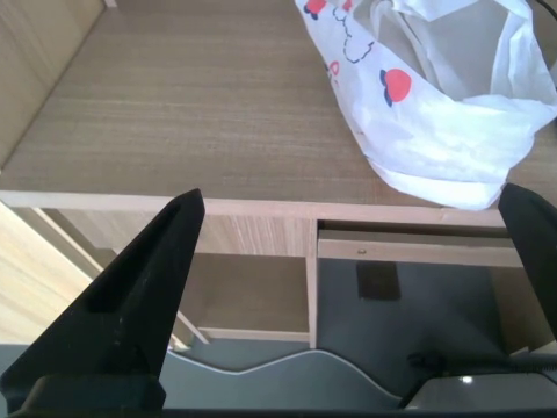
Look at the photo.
The 3D distance between the point at (425,268) and the point at (536,30) comes to 71 centimeters.
Measured point to point, the point at (414,156) and the point at (142,221) are 31 centimeters apart.
Relative to the camera, the point at (424,345) sits at a depth of 96 centimeters.
In camera coordinates, the point at (425,268) has a depth of 108 centimeters.
The distance from the camera to the point at (414,156) is 32 centimeters.
The distance between the lens and the point at (142,221) is 46 centimeters.
The point at (23,150) lies at a distance from the point at (13,23) of about 13 centimeters.
